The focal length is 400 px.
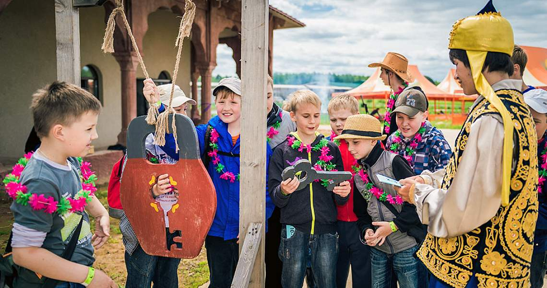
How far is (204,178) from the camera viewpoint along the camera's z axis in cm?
204

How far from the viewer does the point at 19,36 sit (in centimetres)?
805

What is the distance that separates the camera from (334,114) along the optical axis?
10.2ft

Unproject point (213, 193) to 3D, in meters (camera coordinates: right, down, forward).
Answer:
(-0.31, 0.25, 2.05)

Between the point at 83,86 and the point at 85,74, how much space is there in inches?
11.1

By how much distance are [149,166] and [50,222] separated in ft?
1.93

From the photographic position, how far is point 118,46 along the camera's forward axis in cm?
819

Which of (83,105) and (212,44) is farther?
(212,44)

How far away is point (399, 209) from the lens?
95.3 inches

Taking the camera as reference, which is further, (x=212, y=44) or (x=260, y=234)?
(x=212, y=44)

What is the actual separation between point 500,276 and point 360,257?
1129 millimetres

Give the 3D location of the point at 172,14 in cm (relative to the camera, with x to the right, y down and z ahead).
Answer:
(-296, -380, 1176)

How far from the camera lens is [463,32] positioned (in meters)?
1.64

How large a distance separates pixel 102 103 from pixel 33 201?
950cm

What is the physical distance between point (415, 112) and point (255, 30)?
53.2 inches

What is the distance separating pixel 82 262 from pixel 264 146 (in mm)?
1003

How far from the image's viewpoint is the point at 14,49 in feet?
26.2

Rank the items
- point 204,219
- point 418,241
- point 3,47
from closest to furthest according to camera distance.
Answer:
point 204,219
point 418,241
point 3,47

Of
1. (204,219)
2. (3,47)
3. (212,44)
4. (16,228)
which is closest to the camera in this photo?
(16,228)

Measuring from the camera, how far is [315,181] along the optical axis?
2572 mm

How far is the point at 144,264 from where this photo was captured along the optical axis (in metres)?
2.40

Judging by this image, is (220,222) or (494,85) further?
(220,222)

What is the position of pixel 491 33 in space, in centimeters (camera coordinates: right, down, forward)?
(86, -44, 159)
